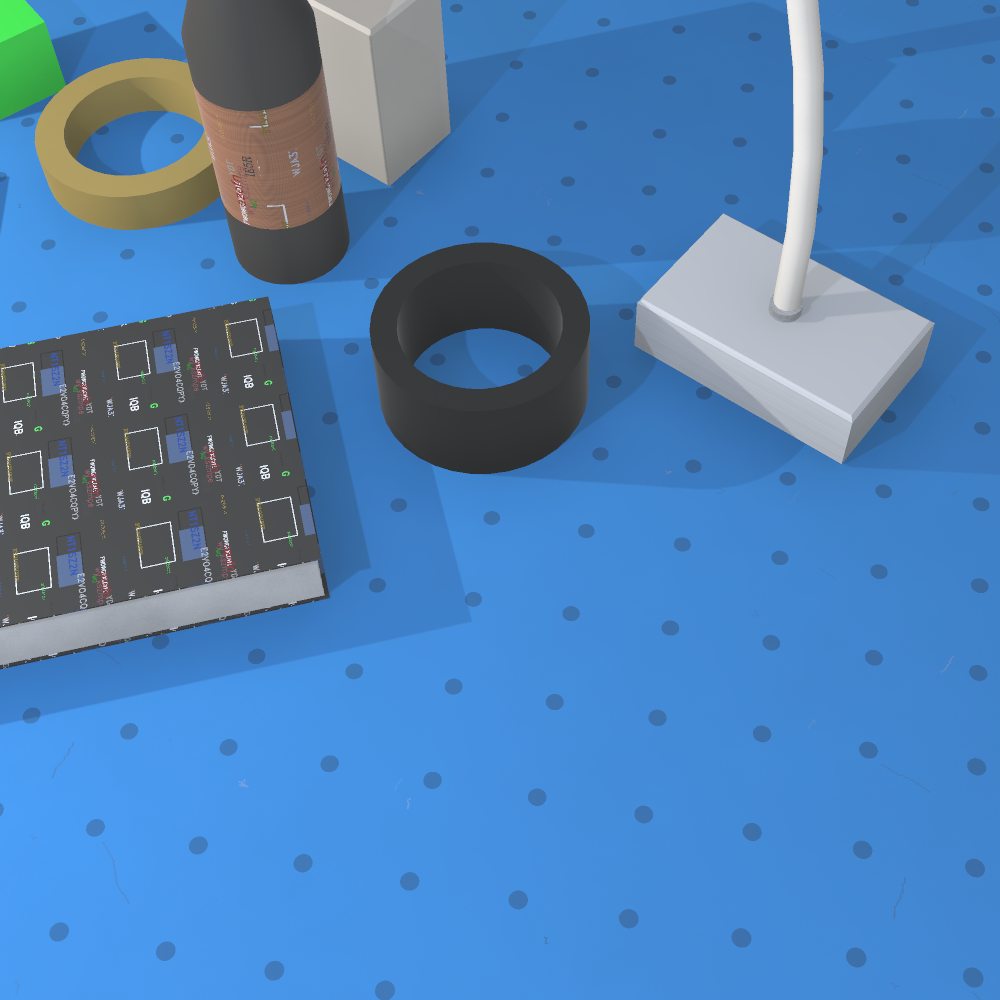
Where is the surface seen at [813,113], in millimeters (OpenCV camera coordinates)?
(133, -164, 656)

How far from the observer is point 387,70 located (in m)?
0.769

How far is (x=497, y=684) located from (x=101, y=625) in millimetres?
171

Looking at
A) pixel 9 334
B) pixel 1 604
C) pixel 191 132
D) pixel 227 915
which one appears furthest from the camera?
pixel 191 132

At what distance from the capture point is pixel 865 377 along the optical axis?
701mm

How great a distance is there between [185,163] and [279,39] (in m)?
0.153

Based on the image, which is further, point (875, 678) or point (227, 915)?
point (875, 678)

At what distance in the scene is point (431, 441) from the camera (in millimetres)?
709

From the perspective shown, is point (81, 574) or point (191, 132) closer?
point (81, 574)

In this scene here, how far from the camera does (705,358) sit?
2.387 feet

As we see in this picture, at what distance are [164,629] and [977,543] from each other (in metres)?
0.362

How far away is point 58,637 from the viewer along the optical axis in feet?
2.178

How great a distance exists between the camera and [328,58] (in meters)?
0.780

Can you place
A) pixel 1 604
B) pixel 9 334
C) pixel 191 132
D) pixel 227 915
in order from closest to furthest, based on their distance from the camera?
pixel 227 915
pixel 1 604
pixel 9 334
pixel 191 132

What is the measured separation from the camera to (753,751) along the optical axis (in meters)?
0.638

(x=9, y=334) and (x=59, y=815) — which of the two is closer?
(x=59, y=815)

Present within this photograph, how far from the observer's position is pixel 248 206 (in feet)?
2.453

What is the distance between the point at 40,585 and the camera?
2.148ft

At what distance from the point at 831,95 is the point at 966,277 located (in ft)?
0.477

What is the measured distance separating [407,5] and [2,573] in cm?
33.3

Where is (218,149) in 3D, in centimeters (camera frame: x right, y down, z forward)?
(-13.2, -16.4, 72.5)

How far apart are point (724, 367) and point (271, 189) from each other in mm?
230

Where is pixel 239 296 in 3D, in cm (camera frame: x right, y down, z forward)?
(-13.2, -10.3, 78.7)
